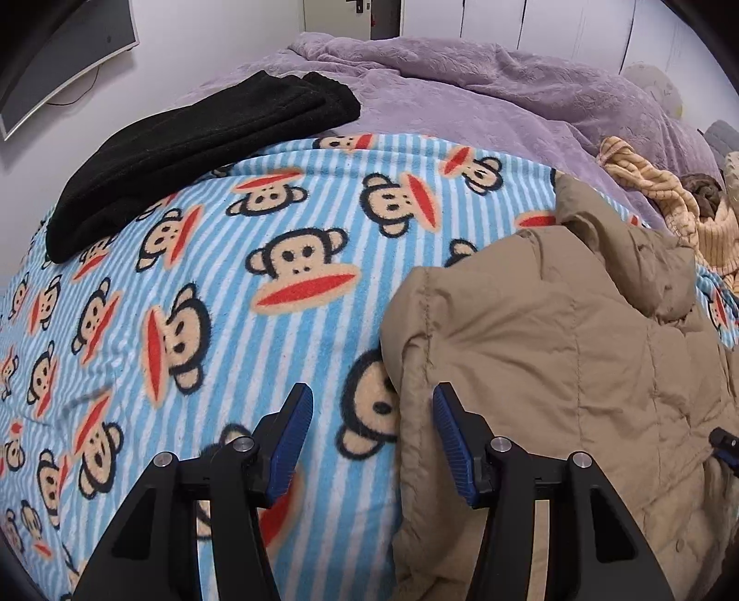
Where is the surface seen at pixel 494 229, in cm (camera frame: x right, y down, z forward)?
(11.3, -8.0, 23.7)

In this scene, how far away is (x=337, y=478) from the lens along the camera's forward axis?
0.447 ft

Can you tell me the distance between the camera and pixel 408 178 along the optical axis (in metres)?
0.256

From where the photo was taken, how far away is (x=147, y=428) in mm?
136

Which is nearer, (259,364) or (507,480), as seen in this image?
(507,480)

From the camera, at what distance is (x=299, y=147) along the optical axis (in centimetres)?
27.8

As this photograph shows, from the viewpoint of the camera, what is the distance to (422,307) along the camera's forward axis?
0.487 ft

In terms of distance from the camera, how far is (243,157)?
27.2 centimetres

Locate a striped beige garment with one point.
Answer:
[665,203]

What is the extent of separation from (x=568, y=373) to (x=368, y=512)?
0.445 feet

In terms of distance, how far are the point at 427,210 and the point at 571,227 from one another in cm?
13.8

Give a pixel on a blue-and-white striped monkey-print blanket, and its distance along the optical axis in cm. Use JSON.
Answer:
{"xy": [194, 296], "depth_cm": 17.9}

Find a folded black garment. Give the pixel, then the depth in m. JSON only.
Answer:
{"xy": [199, 148], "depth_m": 0.241}

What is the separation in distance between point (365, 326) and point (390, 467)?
0.088 metres

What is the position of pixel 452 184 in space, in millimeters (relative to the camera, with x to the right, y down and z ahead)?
(81, -133, 258)

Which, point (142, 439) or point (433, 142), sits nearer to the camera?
point (142, 439)

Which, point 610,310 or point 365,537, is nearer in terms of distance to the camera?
point 365,537

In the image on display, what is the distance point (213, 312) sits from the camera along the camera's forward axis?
173 millimetres

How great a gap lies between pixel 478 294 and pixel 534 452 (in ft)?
0.299

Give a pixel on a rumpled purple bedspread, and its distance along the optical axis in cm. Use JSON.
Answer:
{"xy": [485, 88], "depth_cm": 49.8}

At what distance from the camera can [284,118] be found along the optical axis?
273 millimetres
